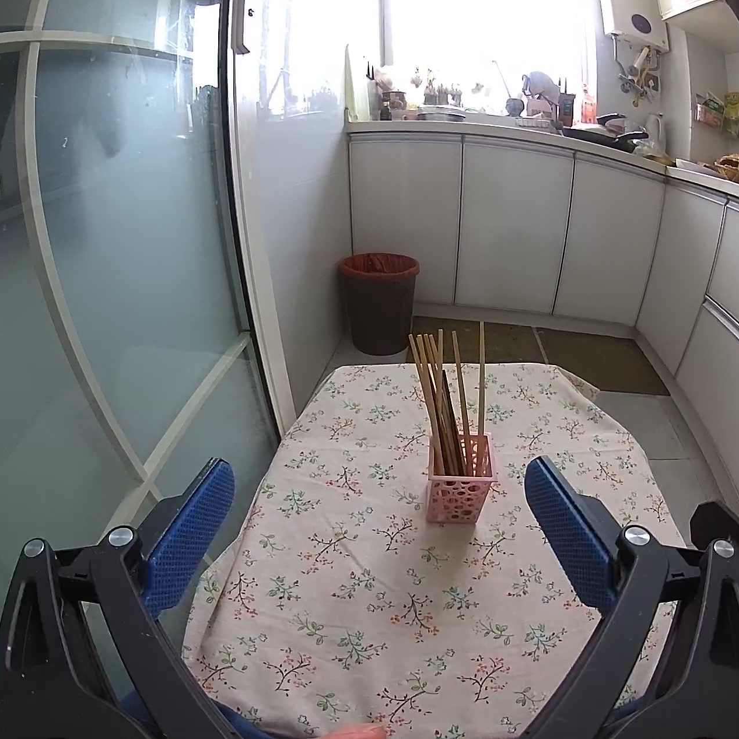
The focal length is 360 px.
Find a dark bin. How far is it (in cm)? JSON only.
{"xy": [376, 279], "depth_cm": 106.6}
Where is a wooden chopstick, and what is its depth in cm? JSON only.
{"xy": [467, 450], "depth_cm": 42.0}
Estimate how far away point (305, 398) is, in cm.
101.4
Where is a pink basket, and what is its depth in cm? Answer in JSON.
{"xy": [454, 500], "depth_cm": 39.9}
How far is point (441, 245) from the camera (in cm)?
125.2
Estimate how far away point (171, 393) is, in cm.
31.8
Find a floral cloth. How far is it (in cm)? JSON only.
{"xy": [344, 608], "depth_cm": 32.9}
